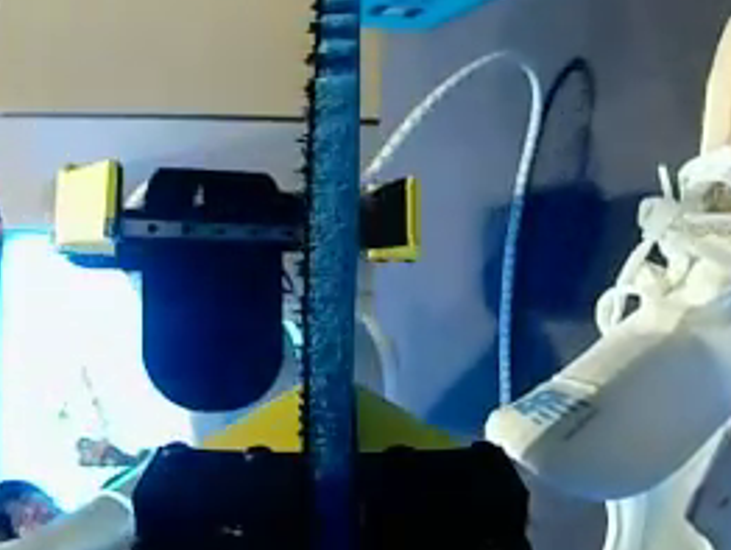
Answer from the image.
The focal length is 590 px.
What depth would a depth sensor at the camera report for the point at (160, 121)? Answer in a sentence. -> From the lens, the point at (160, 121) is about 1.72 meters away.
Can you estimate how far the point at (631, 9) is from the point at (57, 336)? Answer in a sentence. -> Taking depth into account, the point at (57, 336) and the point at (631, 9) are 1.93 meters apart.
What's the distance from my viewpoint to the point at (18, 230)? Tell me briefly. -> The camera depth at the point at (18, 230) is 1.82 meters.
